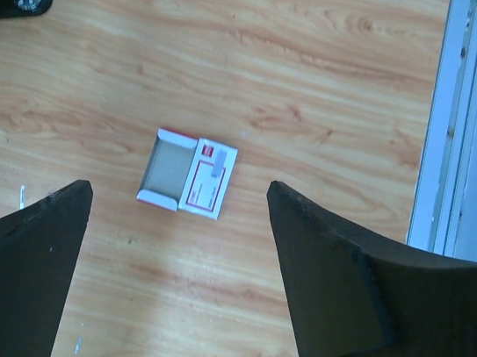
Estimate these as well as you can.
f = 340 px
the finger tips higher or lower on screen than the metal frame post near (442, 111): lower
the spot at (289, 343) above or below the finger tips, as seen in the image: below
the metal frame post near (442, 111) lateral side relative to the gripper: right
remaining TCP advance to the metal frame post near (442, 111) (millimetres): 187
